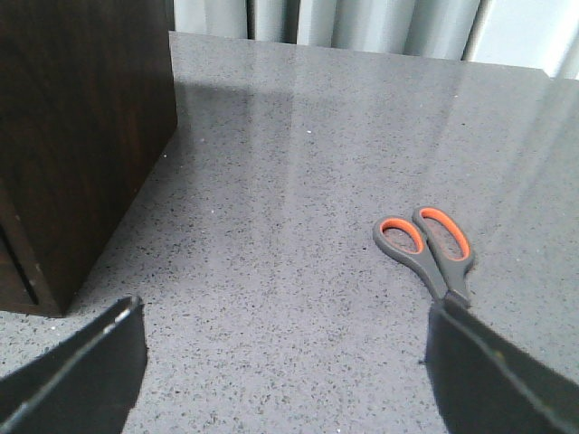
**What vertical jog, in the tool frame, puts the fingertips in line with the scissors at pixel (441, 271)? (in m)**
Down: 0.099 m.

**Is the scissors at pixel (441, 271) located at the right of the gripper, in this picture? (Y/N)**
Y.

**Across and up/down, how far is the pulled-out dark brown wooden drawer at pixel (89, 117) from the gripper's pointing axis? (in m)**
Left: 0.131 m, up: 0.024 m.

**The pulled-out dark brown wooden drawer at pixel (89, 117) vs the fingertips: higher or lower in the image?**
Higher.

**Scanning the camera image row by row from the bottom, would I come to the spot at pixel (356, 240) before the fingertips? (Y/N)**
N.

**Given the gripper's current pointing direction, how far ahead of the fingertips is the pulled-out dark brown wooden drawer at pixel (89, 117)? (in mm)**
Roughly 197 mm.

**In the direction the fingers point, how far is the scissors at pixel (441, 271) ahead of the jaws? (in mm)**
Roughly 209 mm.

